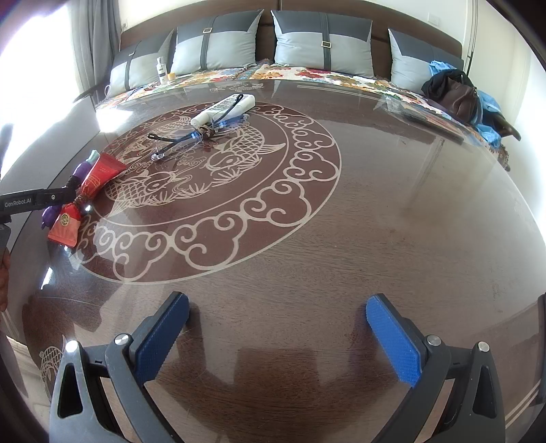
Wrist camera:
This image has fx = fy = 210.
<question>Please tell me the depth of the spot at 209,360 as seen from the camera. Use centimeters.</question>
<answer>9.4 cm</answer>
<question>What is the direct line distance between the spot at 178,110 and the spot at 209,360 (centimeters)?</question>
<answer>38.7 cm</answer>
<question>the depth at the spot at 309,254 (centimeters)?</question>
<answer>13.4 cm</answer>
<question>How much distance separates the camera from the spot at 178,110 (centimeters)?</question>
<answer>30.4 cm</answer>
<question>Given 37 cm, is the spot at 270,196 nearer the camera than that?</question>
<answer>yep</answer>
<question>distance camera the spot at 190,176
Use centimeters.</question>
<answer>18.2 cm</answer>
